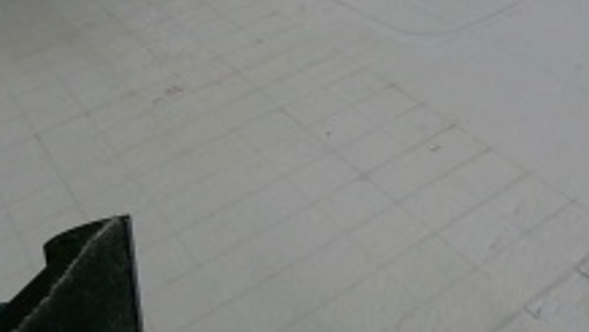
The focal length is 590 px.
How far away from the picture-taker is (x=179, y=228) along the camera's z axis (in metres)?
0.213

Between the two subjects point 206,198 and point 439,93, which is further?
point 439,93

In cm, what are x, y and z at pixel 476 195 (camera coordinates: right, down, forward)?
(6.6, 1.1, 21.0)

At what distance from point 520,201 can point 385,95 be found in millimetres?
82

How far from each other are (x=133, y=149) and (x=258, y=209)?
0.226 feet

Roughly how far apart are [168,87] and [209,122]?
39mm

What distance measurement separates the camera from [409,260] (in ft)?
0.624

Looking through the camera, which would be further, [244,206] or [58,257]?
[244,206]

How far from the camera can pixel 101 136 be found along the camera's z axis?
26.2 centimetres

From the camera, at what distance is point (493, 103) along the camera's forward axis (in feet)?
0.822

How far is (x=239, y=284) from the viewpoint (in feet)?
0.625

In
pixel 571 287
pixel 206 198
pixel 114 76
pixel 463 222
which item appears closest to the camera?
pixel 571 287

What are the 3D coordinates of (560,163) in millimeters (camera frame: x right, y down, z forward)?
(100, -1, 218)

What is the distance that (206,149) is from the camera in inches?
9.69

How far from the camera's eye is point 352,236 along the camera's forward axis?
201mm

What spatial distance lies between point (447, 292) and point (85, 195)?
143 millimetres

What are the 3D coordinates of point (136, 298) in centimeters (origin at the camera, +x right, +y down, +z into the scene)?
(-2.9, 2.4, 10.5)

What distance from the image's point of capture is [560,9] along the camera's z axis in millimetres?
305

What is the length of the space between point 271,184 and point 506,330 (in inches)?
3.97

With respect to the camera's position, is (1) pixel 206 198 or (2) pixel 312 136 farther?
(2) pixel 312 136

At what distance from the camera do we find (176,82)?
0.289 meters

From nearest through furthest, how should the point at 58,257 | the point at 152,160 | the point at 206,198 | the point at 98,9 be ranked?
the point at 58,257 → the point at 206,198 → the point at 152,160 → the point at 98,9

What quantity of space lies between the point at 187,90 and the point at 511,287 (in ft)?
0.569
